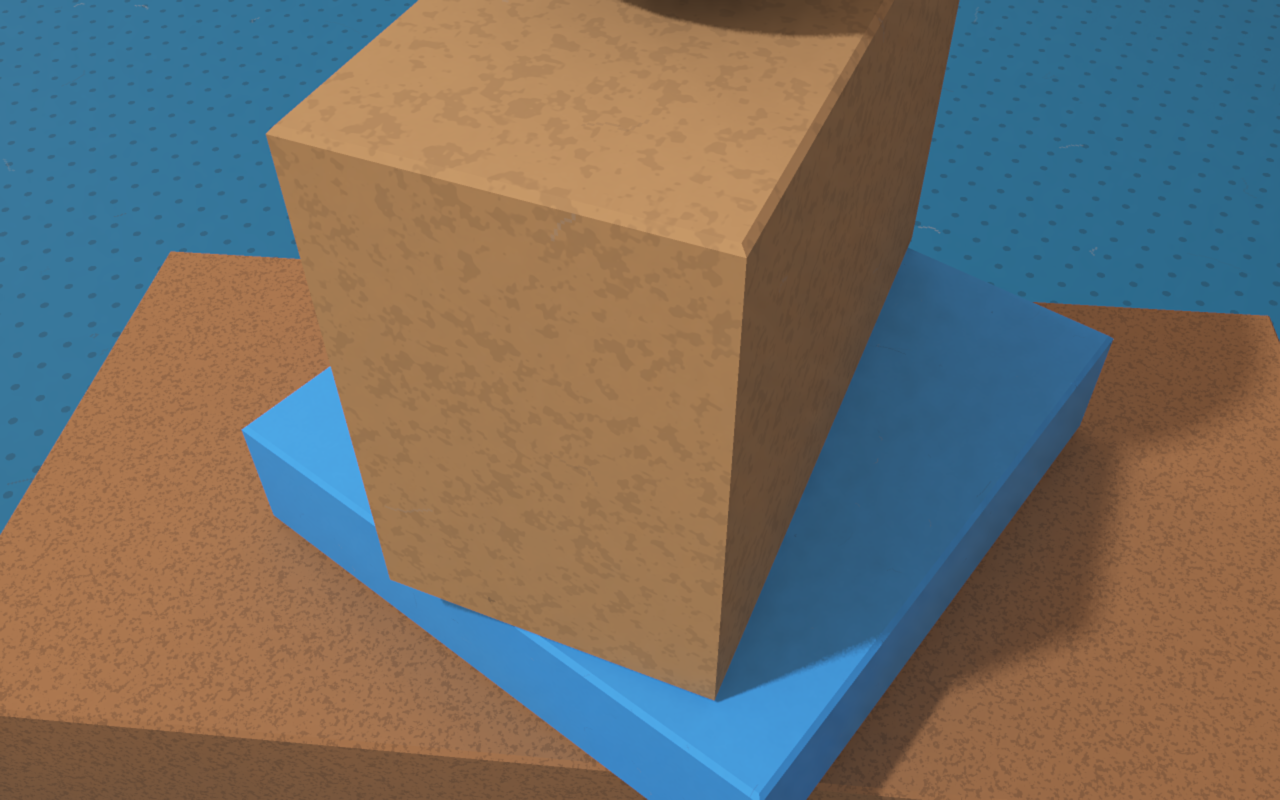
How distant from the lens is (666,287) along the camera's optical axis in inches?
4.18

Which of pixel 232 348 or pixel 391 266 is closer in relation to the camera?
pixel 391 266

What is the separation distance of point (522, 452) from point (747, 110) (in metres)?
0.05

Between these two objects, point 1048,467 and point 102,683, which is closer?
point 102,683

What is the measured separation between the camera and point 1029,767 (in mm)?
173

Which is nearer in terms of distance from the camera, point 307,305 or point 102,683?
point 102,683

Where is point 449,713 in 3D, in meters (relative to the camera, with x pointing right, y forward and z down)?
(-0.029, 0.180, 0.048)

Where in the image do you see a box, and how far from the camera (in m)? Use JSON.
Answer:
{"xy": [607, 291], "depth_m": 0.110}

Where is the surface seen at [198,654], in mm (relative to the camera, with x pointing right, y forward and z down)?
(-71, 188, 41)

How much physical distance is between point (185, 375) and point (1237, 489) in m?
0.20

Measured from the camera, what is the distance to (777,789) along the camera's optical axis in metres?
0.15

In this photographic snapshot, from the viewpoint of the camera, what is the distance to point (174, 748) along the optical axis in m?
0.18

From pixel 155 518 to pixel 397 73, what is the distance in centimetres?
11.9

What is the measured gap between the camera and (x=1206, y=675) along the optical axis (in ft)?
0.60

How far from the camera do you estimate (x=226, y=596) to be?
0.641 ft

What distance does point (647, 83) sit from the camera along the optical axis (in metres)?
0.12

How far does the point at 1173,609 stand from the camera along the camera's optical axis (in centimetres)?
19.2

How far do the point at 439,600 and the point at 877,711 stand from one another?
0.07 meters
